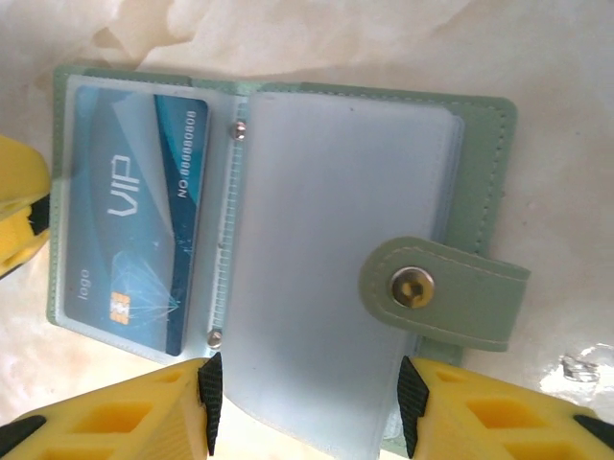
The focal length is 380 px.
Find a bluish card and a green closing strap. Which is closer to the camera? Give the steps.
Bluish card: pixel (139, 143), depth ≈ 12.3 cm
Green closing strap: pixel (472, 309), depth ≈ 9.2 cm
Depths: 9.2 < 12.3
Answer: green closing strap
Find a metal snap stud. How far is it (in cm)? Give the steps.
Position in the image: (413, 283)
Opposite edges: (390, 287), (434, 287)
Size in pixels = 434 - 390 = 44 px
Actual size ≈ 1.0 cm
Depth = focal length × actual size / size in pixels = 380 × 1.0 / 44 = 8.6 cm
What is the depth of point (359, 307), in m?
0.100
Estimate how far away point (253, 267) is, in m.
0.111
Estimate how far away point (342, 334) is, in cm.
10.2
